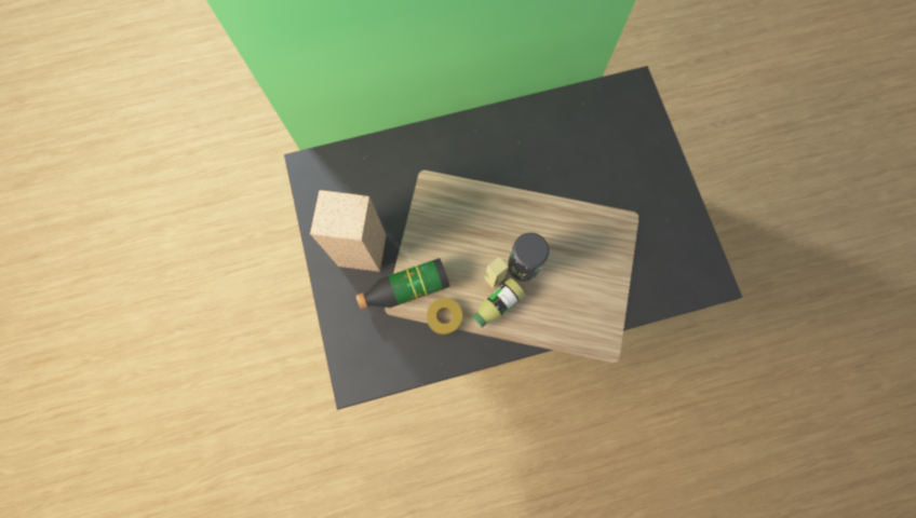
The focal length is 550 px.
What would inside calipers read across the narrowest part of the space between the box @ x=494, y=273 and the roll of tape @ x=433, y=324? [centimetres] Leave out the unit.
7.6
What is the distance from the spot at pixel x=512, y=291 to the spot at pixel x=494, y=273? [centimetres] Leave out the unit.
7.6
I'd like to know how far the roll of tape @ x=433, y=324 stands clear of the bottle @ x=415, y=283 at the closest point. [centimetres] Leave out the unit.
1.4
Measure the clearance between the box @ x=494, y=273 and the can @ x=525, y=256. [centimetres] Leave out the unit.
1.6
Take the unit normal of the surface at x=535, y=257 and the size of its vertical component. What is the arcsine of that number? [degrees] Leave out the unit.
89
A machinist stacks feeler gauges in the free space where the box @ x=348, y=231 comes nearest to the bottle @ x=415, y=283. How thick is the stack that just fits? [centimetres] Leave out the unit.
2.3
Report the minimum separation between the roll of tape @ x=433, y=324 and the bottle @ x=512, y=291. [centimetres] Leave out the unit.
1.9
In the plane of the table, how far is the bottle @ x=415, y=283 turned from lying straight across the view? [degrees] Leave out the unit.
20
